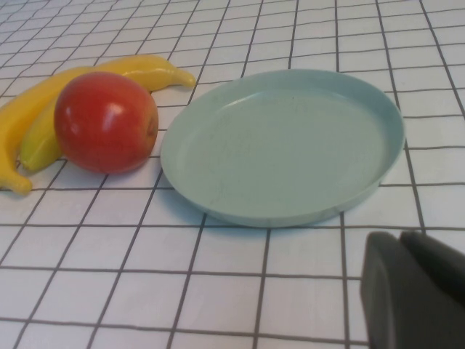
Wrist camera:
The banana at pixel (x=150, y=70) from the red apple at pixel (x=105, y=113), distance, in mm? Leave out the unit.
140
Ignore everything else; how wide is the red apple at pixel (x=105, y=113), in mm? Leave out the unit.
81
